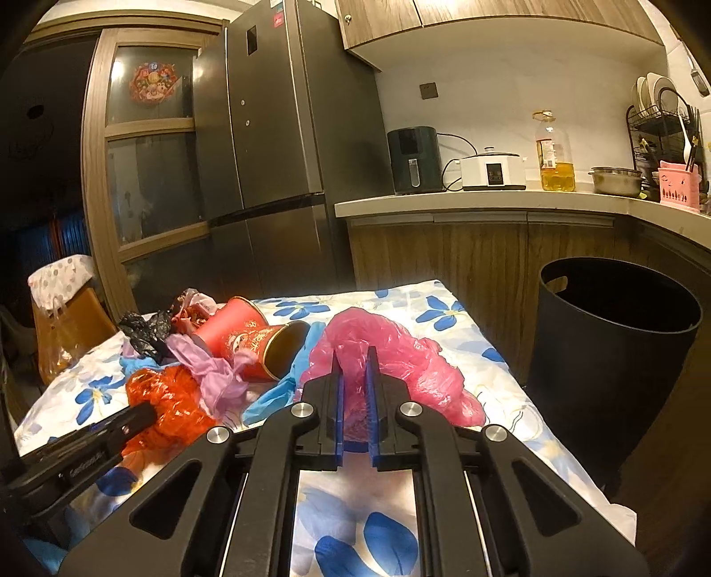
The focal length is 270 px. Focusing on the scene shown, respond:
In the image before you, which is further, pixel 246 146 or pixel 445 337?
pixel 246 146

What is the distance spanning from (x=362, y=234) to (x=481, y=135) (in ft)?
2.589

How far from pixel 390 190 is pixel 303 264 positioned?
64.5cm

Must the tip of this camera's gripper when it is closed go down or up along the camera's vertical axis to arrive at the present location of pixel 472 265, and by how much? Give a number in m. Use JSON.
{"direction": "up", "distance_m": 0.115}

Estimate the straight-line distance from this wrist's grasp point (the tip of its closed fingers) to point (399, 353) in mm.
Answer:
23

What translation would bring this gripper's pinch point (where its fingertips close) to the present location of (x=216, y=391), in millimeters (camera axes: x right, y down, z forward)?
(-114, 46, 66)

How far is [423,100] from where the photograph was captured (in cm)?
111.4

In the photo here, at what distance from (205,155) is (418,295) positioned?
120.9cm

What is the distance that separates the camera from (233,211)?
107.0 centimetres

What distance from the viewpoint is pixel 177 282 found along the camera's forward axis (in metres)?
1.175

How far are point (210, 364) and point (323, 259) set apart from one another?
2.353 ft

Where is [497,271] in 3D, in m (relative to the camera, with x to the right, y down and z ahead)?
(0.437, -0.057, 0.752)

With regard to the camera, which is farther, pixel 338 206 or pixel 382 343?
pixel 338 206

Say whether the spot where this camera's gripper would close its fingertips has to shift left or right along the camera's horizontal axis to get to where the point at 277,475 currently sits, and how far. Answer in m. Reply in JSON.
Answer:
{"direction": "left", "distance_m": 0.017}

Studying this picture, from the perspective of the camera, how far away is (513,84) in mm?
855

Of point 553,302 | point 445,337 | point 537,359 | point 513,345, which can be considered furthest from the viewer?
point 513,345

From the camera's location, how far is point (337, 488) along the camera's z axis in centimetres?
14.5

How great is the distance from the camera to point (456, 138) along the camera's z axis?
110.7 cm

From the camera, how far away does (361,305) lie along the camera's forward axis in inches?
18.47

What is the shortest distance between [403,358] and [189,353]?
226 mm

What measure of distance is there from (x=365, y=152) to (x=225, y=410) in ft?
3.835

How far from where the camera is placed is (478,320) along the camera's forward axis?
83.7 centimetres

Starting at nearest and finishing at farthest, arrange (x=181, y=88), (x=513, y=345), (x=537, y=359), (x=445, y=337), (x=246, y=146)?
1. (x=537, y=359)
2. (x=445, y=337)
3. (x=513, y=345)
4. (x=246, y=146)
5. (x=181, y=88)

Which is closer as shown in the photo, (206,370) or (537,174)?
(206,370)

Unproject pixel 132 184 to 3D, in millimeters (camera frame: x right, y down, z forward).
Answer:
(-1034, -495, 899)

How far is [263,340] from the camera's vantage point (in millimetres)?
229

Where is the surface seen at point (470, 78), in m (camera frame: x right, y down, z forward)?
(0.567, -1.035, 0.948)
